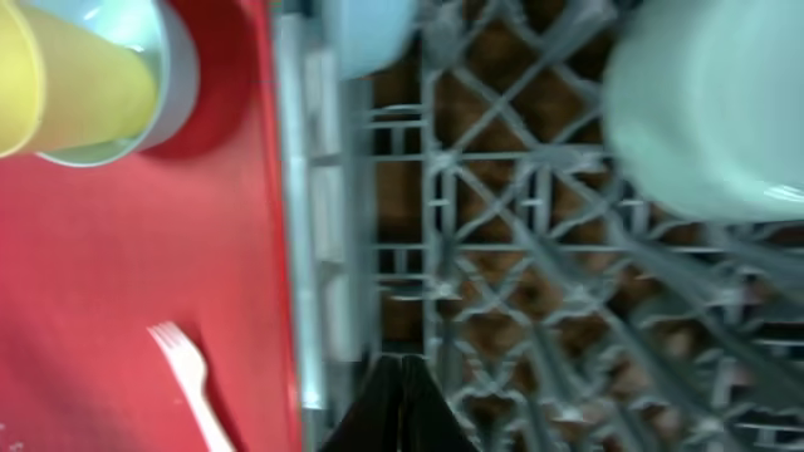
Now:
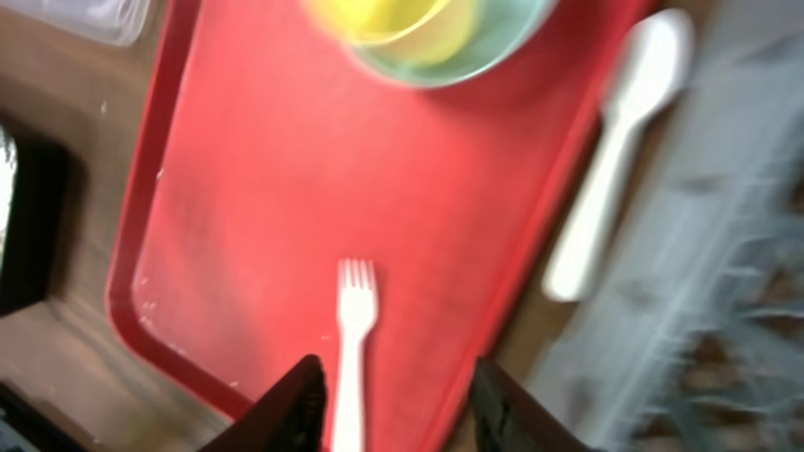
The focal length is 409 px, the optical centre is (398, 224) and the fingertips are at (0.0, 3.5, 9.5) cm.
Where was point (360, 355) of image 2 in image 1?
[207, 402]
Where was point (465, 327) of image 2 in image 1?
[277, 338]
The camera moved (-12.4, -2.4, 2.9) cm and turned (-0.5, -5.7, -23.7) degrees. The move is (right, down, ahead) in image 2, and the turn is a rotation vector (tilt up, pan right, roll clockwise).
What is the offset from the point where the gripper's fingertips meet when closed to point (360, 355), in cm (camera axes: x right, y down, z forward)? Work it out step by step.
In image 1: (207, 402)
Lens distortion: small
Corrected for the turn = (207, 402) rotated by (0.5, 5.7, 23.7) degrees = (203, 311)
Parallax in x = 203 - 360 = -157 px
Pixels from centre = 203 - 398 = -195 px
Depth = (focal length * move right - pixels from centre * move ahead) / parallax = (409 * (-12.4) - (-195) * 2.9) / (-157) = (-5071.6 - (-565.5)) / (-157) = -4506.1 / (-157) = 28.7 cm
Right of the camera = (x - centre x) * depth / focal length = (360 - 398) * 28.7 / 409 = -2.7 cm
Down from the camera = (y - centre y) * depth / focal length = (355 - 224) * 28.7 / 409 = 9.2 cm
From the fingertips = (right, down, depth) - fingertips = (-2.7, 9.2, 28.7) - (0.0, 3.5, 9.5) = (-2.7, 5.7, 19.2) cm
Is that point where the fingertips would close? no
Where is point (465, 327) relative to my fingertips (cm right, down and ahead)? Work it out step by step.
In image 1: (277, 338)
Lens distortion: small
Corrected for the turn = (277, 338) rotated by (0.5, 5.7, 23.7) degrees = (286, 283)
Parallax in x = 286 - 465 = -179 px
Pixels from centre = 286 - 398 = -112 px
Depth = (focal length * move right - pixels from centre * move ahead) / parallax = (409 * (-12.4) - (-112) * 2.9) / (-179) = (-5071.6 - (-324.8)) / (-179) = -4746.8 / (-179) = 26.5 cm
Right of the camera = (x - centre x) * depth / focal length = (465 - 398) * 26.5 / 409 = 4.3 cm
Down from the camera = (y - centre y) * depth / focal length = (327 - 224) * 26.5 / 409 = 6.7 cm
From the fingertips = (right, down, depth) - fingertips = (4.3, 6.7, 26.5) - (0.0, 3.5, 9.5) = (4.3, 3.2, 17.0) cm
Is that point where the fingertips would close? no
